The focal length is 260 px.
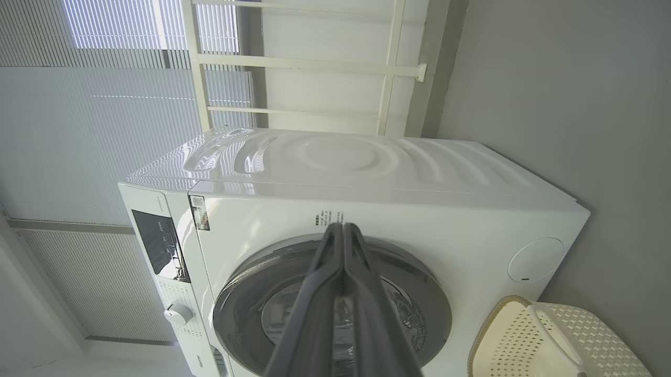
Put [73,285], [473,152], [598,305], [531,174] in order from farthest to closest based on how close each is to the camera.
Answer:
1. [73,285]
2. [473,152]
3. [531,174]
4. [598,305]

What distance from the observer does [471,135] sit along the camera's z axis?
2.549ft

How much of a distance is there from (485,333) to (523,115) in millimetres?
483

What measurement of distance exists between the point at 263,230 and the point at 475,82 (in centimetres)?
76.1

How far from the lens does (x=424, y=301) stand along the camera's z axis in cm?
42.1

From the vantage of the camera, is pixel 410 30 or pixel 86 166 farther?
pixel 86 166

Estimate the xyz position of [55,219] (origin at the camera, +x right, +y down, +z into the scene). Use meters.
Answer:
(-1.635, 0.191, 1.425)

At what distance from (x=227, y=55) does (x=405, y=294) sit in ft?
3.335

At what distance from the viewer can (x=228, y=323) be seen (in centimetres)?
44.4

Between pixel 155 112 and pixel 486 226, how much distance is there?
1.383 meters

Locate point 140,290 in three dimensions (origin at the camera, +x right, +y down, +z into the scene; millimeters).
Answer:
(-1306, 696, 1673)

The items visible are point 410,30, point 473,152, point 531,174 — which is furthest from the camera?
point 410,30

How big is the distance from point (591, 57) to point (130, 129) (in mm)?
1628

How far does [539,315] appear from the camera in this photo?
1.231 feet

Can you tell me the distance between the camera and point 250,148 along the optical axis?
0.543m

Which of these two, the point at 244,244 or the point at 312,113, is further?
the point at 312,113

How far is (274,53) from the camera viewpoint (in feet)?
3.344

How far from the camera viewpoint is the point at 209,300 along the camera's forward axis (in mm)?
477

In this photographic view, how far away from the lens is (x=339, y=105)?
109.2 cm

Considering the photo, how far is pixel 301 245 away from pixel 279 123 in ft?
2.810

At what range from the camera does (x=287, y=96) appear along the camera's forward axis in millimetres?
1078

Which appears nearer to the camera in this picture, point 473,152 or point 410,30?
point 473,152

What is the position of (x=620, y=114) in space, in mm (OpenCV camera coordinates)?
(439, -111, 379)
